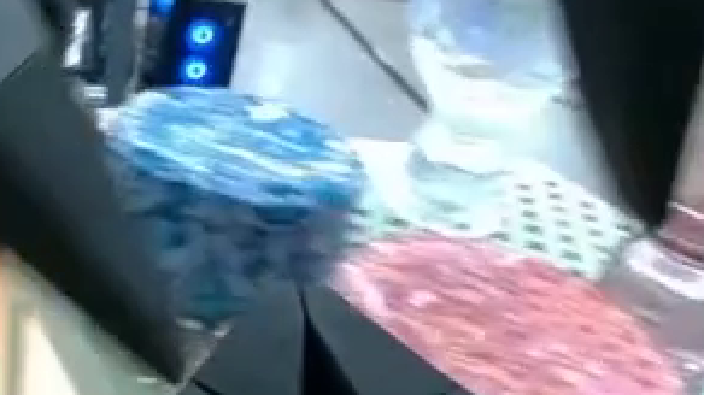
Please tell me the depth of the blue holder at x=235, y=179 as seen from the camera. (in centimetres) Answer in JSON. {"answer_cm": 16.3}
Taking the spot at pixel x=47, y=164 as the reference, how far behind it is the spot at pixel x=259, y=104 in depth in centimetres? Answer in JSON. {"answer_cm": 10.4}
At what distance from the camera does the spot at pixel x=266, y=254 appear in centimetres? Answer in JSON. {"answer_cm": 16.5}
If I'm looking through this camera, how far away is the spot at pixel x=194, y=275 in centimetres? Answer in JSON. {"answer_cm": 16.6}
